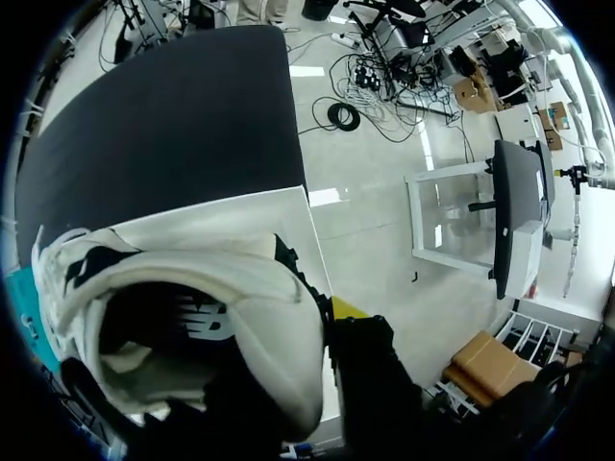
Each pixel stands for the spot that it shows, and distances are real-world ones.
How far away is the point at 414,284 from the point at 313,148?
1182 mm

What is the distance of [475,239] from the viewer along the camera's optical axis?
4.912 feet

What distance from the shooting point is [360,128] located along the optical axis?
3.725ft

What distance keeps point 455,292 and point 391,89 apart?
1.837 metres

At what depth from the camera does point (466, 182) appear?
1423mm

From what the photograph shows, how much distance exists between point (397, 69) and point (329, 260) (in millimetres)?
1441

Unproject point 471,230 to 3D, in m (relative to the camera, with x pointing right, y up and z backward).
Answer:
(1.497, -0.044, -1.468)

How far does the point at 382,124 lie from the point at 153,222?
4.539 ft

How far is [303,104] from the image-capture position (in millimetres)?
1036

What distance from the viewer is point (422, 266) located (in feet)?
4.383

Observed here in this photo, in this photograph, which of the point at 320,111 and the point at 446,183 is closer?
the point at 320,111

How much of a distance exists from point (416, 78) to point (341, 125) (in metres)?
0.803

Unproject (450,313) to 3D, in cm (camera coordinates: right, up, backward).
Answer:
(136.3, -85.9, -151.5)

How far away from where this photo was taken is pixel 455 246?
1417mm

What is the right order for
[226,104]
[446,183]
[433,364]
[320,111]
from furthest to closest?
[433,364] > [446,183] > [320,111] > [226,104]

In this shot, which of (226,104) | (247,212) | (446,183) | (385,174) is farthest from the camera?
(446,183)

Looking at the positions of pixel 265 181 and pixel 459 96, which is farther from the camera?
pixel 459 96

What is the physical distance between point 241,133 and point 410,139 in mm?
1357

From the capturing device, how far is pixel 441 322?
1.488m

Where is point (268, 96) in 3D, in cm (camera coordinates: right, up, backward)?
(-6.9, 20.8, -27.1)

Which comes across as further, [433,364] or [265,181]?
[433,364]

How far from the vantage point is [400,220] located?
1.248 m

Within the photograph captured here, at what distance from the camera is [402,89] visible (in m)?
1.080
